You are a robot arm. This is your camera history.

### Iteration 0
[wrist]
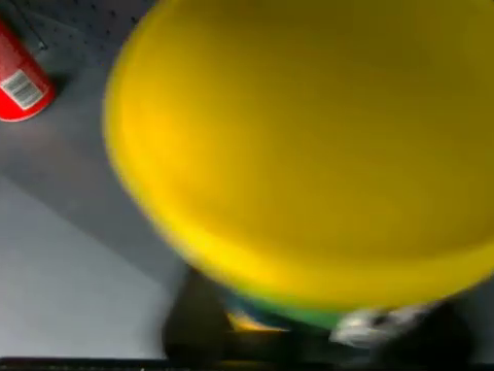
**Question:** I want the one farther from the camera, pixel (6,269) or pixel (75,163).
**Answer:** pixel (75,163)

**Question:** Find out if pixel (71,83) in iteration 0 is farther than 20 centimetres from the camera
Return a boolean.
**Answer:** true

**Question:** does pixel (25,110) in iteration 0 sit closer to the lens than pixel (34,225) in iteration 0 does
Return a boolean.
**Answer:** false


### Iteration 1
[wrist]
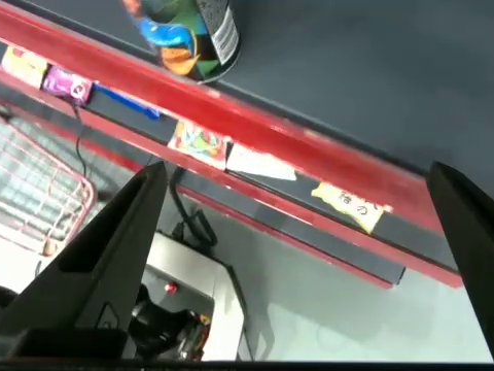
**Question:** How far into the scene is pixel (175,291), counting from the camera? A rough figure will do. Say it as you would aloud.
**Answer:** ninety-six centimetres

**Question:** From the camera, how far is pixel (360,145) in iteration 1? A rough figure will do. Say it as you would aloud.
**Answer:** twenty-four centimetres

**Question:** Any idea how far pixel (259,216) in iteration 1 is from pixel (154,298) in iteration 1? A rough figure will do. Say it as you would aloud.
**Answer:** thirty-eight centimetres

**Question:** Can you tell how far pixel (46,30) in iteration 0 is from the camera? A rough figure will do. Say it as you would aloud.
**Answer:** forty-one centimetres

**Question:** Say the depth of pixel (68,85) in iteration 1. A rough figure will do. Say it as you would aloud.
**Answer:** seventy-four centimetres

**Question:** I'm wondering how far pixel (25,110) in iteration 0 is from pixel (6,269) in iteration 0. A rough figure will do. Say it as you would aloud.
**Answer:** sixteen centimetres

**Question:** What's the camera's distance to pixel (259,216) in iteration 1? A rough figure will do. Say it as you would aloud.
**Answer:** one hundred six centimetres

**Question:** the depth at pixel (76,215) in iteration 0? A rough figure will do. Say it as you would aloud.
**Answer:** thirty centimetres

